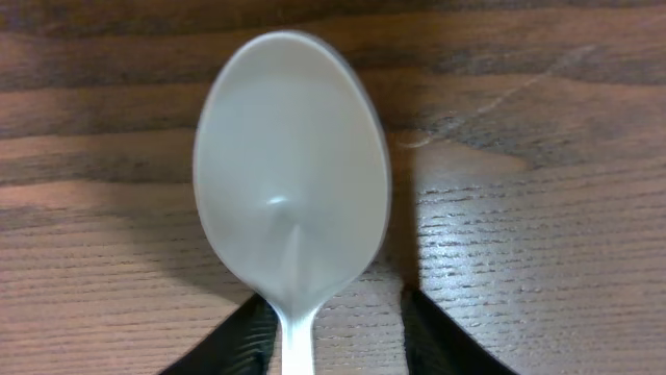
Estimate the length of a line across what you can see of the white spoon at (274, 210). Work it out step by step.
True size ≈ 4.5 cm
Endpoints: (213, 245), (385, 148)
Size in pixels = √((385 − 213)² + (245 − 148)²) = 197 px
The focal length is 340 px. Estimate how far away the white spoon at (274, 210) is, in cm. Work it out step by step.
Distance from the camera = focal length × true size ÷ size in pixels = 340 × 4.5 ÷ 197 = 7.8 cm
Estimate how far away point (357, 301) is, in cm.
9.6
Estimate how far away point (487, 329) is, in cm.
10.2
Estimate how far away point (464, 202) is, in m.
0.080
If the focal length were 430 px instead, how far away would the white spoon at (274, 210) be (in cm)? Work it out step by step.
Distance from the camera = focal length × true size ÷ size in pixels = 430 × 4.5 ÷ 197 = 9.8 cm
